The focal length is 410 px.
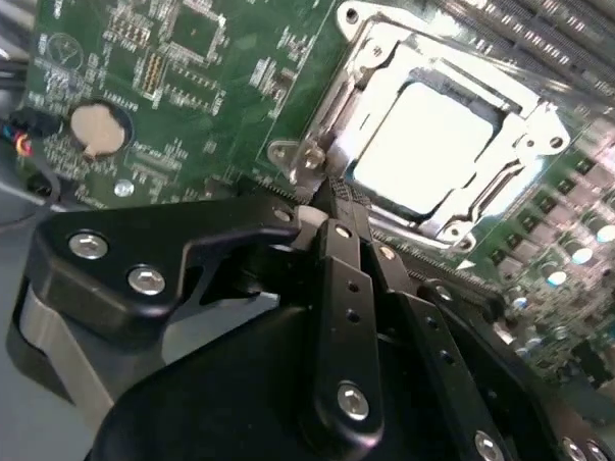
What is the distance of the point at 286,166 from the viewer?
0.543 ft

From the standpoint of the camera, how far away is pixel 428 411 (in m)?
0.073

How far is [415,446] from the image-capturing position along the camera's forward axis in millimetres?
68

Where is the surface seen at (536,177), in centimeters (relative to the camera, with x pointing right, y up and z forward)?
(9.5, 2.2, 16.5)

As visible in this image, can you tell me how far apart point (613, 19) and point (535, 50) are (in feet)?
0.080

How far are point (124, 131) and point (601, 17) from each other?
0.564 ft

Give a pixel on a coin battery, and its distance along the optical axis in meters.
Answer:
(96,127), 0.154 meters

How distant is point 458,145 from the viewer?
151 millimetres

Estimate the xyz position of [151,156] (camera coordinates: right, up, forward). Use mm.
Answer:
(-64, 30, 166)

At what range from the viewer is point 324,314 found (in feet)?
0.258

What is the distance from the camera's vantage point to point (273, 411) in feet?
0.208

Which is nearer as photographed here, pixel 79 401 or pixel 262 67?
pixel 79 401

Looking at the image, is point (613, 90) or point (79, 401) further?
point (613, 90)

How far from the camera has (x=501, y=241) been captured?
183mm

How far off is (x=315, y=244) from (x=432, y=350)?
4.5 cm

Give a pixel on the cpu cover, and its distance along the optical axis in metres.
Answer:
(379, 56), 0.136 metres

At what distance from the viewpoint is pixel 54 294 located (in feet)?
0.217

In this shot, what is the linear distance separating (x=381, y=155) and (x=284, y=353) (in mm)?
100

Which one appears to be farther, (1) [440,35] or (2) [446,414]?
(1) [440,35]
